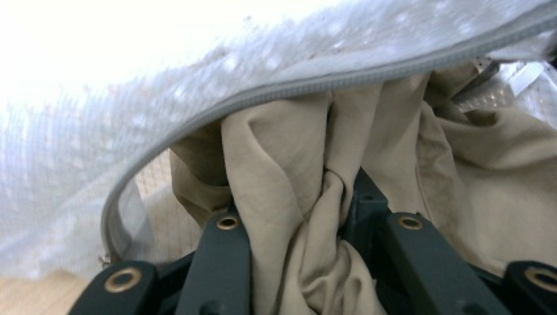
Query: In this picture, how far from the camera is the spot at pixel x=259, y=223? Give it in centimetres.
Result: 6.3 centimetres, roughly.
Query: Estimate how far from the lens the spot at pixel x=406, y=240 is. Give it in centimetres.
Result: 6.2 centimetres.
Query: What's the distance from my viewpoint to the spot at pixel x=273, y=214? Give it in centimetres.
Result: I'd estimate 6.3 centimetres.
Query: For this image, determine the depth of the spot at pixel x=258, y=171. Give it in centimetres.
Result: It's roughly 6.3 centimetres from the lens.
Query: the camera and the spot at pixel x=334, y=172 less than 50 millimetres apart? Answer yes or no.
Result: No
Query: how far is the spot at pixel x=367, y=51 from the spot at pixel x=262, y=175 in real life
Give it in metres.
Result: Roughly 0.036 metres in a straight line.
